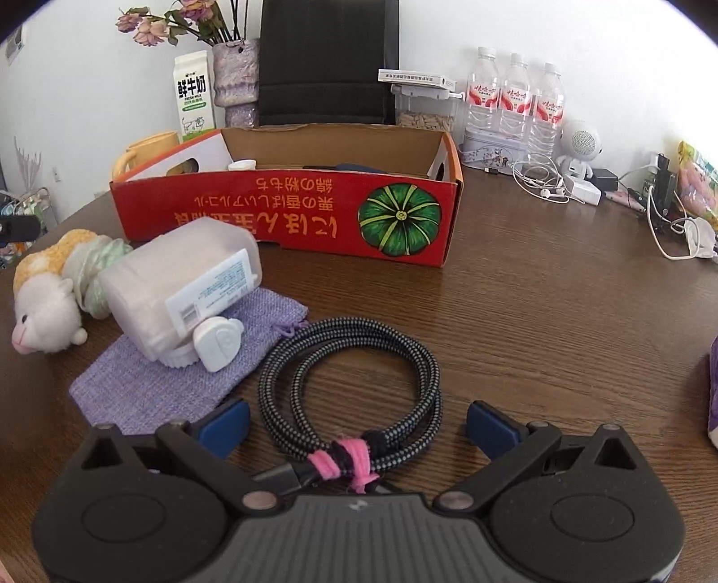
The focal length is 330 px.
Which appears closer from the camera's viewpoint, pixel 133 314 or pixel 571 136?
pixel 133 314

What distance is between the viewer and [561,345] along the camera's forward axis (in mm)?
193

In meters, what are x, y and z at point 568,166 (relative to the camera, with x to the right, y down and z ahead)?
(0.388, -0.294, 0.481)

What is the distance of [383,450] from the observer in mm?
126

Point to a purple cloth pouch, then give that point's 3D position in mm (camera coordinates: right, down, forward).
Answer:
[180, 372], at (-100, 27, 165)

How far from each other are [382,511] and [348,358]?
5.21 inches

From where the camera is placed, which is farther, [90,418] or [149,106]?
[149,106]

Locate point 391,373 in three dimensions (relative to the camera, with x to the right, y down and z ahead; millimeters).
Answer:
(17, 26, 176)

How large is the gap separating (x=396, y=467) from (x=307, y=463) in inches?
1.56

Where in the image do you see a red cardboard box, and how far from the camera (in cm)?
(287, 220), 24.4 cm

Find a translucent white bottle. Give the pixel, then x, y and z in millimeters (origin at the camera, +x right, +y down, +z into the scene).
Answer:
(180, 287), at (-84, -17, 140)

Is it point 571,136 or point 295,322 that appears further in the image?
point 571,136

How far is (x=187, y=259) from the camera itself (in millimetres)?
154

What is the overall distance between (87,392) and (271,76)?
0.611 meters

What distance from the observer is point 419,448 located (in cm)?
13.0

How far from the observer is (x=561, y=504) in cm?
4.8

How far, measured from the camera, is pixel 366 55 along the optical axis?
1.375 feet

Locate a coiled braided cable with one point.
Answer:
[355,395]

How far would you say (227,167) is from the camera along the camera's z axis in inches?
16.70

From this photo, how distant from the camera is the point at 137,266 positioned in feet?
0.487

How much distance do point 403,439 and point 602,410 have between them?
125 millimetres
